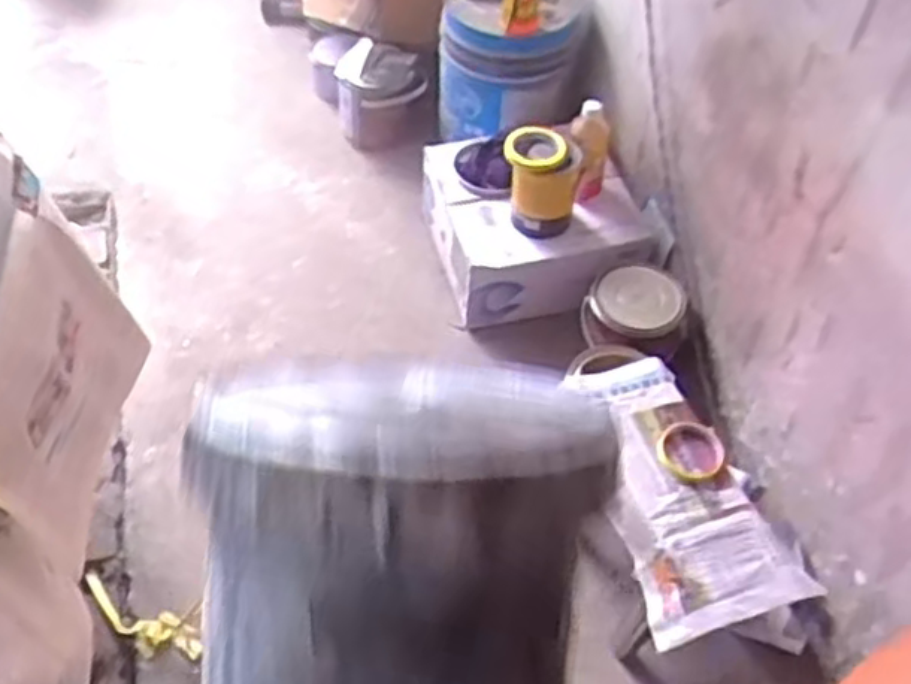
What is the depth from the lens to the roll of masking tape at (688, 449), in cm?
128.0
